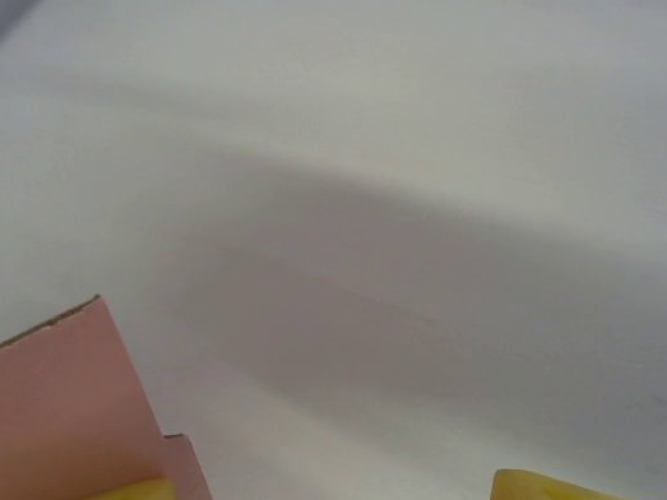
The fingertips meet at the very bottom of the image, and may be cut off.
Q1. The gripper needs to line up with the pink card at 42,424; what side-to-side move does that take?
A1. Left 0.05 m

